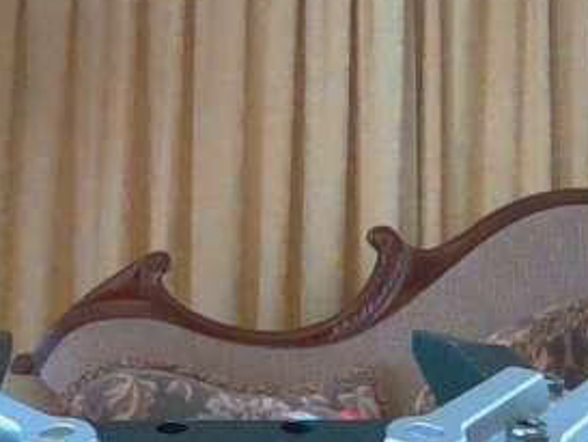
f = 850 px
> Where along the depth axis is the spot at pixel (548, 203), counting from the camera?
2.21 metres
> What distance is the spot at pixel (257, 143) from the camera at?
2.62 metres
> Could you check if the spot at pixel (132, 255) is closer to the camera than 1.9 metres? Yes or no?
no
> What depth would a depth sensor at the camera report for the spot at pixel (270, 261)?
2.64 metres
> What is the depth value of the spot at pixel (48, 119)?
2.52 metres
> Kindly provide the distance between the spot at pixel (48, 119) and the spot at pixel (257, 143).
0.65 metres
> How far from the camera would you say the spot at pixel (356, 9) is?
2.63 metres
